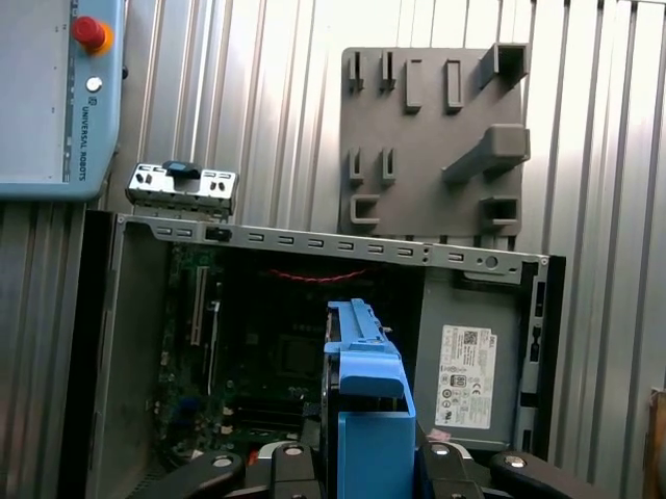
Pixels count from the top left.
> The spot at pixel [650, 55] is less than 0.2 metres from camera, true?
no
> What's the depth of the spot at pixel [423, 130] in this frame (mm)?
471 millimetres
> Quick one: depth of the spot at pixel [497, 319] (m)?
0.316 metres
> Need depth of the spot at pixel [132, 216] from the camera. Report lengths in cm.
30.8 centimetres
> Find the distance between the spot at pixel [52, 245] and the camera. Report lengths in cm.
47.5 centimetres
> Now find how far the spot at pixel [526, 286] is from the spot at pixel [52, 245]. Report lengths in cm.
50.2 centimetres
